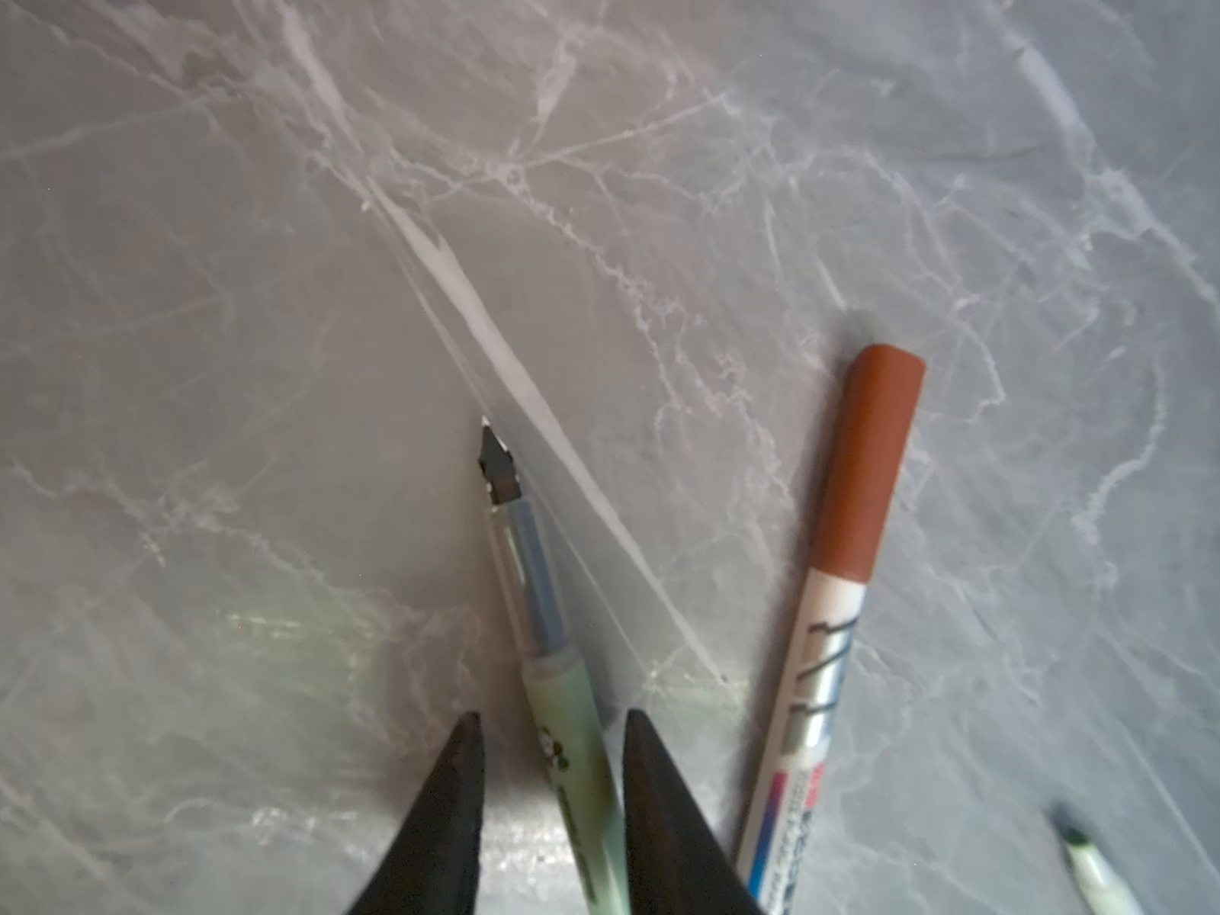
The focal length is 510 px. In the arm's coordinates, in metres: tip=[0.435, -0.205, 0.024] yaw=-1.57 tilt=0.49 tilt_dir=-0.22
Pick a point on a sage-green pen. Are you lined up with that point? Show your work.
Sage-green pen: at (580, 775)
Where the gripper would land: (557, 739)
Gap right in the image ≈ 0.004 m
Gap up in the image ≈ -0.004 m
Image right, in the arm's axes = (cos(yaw), sin(yaw)) = (cos(-1.57), sin(-1.57)) = (0.001, -1.000)
Image up, in the arm's axes = (-sin(yaw), cos(yaw)) = (1.000, 0.001)
Move = gap right × image right + gap up × image up = 0.004 × (0.001, -1.000) + (-0.004) × (1.000, 0.001) = (-0.004, -0.004) m
Target = tip + move = (0.435, -0.205) + (-0.004, -0.004) = (0.431, -0.209) m
Distance to move = √((-0.004)² + (-0.004)²) = 0.006 m
Lined up (within 0.02 m)? 0.006 < 0.02, so yes
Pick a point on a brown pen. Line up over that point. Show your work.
Brown pen: at (829, 624)
Where the gripper would land: (557, 739)
Gap right in the image ≈ 0.051 m
Gap up in the image ≈ 0.020 m
Image right, in the arm's axes = (cos(yaw), sin(yaw)) = (cos(-1.57), sin(-1.57)) = (0.001, -1.000)
Image up, in the arm's axes = (-sin(yaw), cos(yaw)) = (1.000, 0.001)
Move = gap right × image right + gap up × image up = 0.051 × (0.001, -1.000) + 0.020 × (1.000, 0.001) = (0.020, -0.051) m
Target = tip + move = (0.435, -0.205) + (0.020, -0.051) = (0.455, -0.256) m
Distance to move = √(0.020² + (-0.051)²) = 0.055 m
Lined up before the move (within 0.02 m)? 0.055 ≥ 0.02, so no
